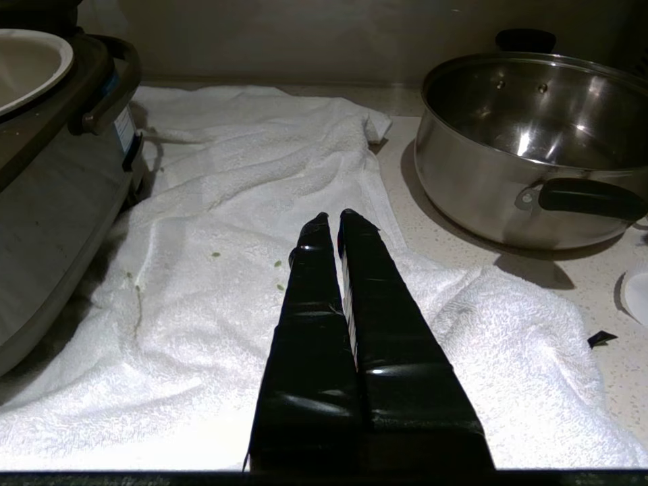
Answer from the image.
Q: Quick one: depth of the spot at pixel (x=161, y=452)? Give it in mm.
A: I'd say 273 millimetres.
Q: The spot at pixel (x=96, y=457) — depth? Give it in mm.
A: I'd estimate 270 millimetres.
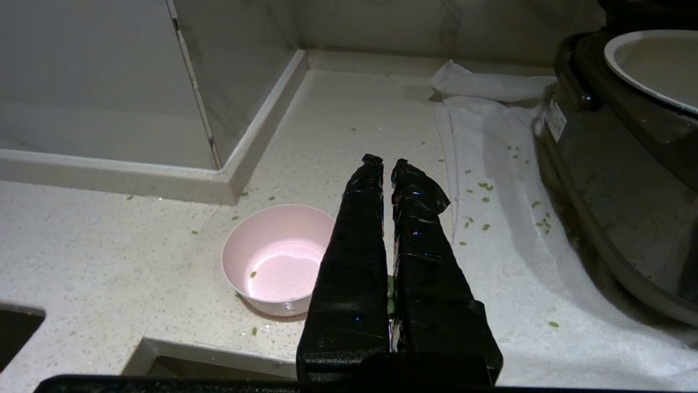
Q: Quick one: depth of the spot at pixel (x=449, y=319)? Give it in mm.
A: I'd say 75 millimetres.
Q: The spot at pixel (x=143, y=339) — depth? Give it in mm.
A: I'd estimate 321 millimetres.
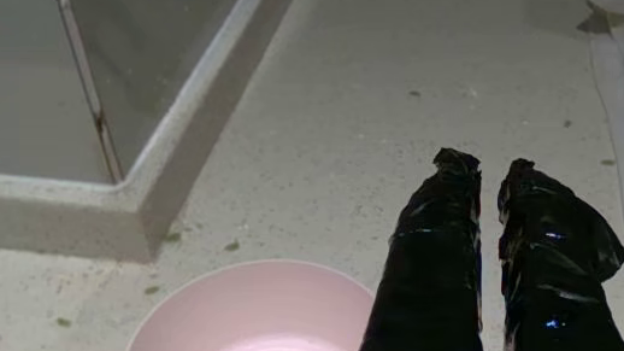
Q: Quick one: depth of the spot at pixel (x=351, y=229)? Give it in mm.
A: I'd say 462 millimetres.
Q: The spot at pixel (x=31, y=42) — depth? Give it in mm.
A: I'd estimate 390 millimetres.
